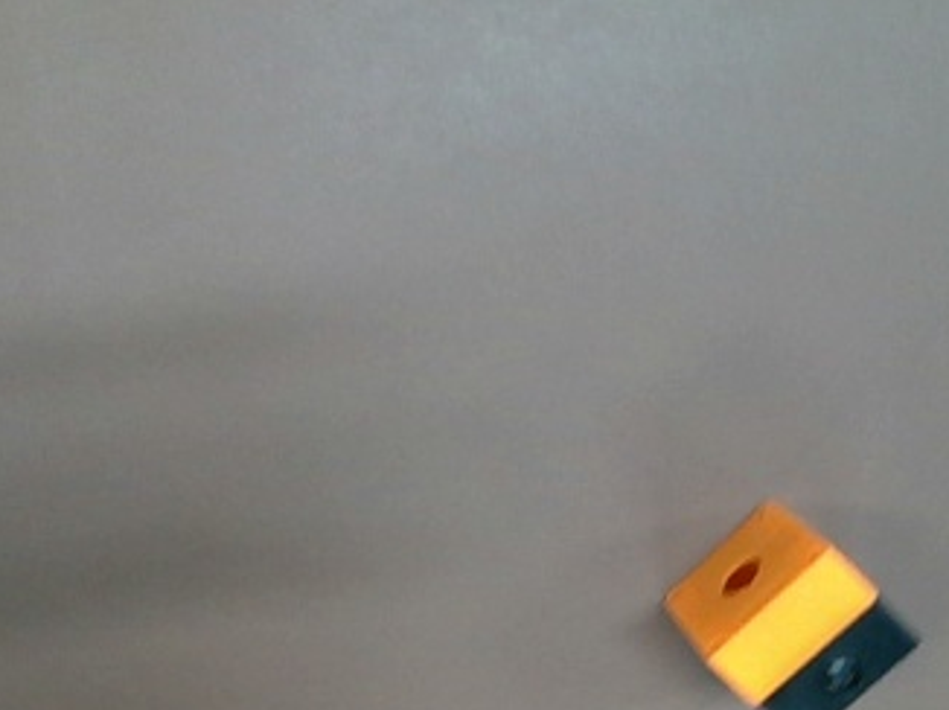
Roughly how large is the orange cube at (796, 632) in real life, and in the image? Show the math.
Physical size ≈ 9.3 cm
Endpoints: (716, 546), (857, 697)
Size in the image = √((857 - 716)² + (697 - 546)²) = 207 px
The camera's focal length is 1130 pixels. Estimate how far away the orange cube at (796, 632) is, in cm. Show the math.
Depth = focal length × physical size / size in the image = 1130 × 9.3 / 207 = 50.8 cm
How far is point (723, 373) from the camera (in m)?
0.52
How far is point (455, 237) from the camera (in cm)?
50.2
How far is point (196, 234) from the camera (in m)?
0.50
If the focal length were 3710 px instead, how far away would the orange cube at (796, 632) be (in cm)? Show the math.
Depth = focal length × physical size / size in the image = 3710 × 9.3 / 207 = 166.7 cm
